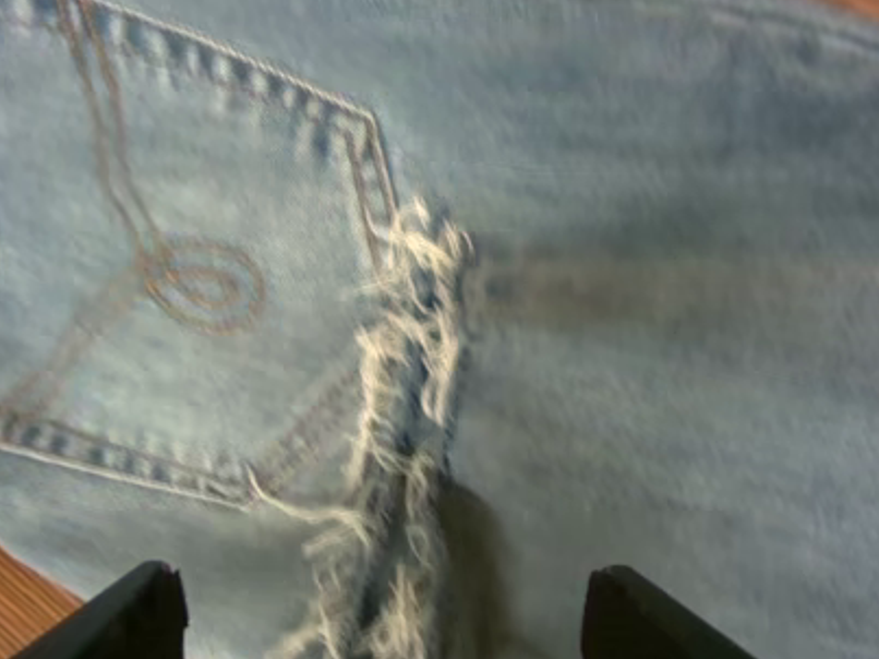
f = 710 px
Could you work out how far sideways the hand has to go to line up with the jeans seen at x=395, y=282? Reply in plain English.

Best guess: 3 mm right.

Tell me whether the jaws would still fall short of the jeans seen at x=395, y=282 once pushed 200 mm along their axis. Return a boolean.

False

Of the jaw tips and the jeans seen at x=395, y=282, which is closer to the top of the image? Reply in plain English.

The jeans seen at x=395, y=282 is nearer the top of the image than the jaw tips.

